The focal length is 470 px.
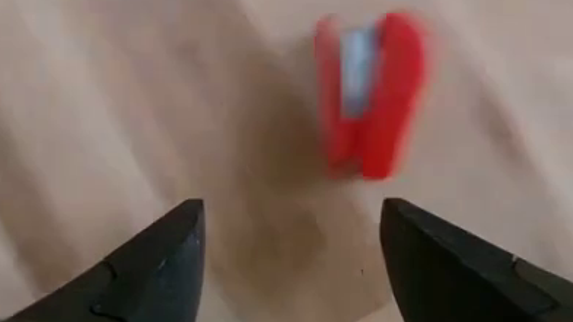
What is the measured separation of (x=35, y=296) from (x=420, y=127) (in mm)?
108

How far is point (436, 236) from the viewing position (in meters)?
0.09

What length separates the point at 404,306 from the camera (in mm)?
97

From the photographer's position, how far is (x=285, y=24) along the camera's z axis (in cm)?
11.7

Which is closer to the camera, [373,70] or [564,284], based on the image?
[564,284]

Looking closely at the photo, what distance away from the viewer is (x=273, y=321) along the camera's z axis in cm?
12.1

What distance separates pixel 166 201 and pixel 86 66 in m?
0.04

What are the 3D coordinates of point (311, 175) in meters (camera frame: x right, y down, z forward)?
(0.006, 0.003, 0.119)

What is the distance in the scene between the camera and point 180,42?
0.12m

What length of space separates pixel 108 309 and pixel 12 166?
0.08 m

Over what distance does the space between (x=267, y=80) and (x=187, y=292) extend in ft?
0.18

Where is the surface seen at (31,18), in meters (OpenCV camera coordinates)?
(-0.068, -0.038, 0.119)

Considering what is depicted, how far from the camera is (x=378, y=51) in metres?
0.11

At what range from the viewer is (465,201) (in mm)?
119

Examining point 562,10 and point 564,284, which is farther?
point 562,10

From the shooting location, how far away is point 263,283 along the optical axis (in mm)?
121

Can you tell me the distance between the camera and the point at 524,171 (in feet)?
0.39

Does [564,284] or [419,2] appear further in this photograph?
[419,2]

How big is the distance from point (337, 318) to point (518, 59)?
0.08m

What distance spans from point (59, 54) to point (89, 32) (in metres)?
0.01

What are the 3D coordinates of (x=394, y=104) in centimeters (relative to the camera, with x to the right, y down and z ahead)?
(2.3, -1.2, 10.4)
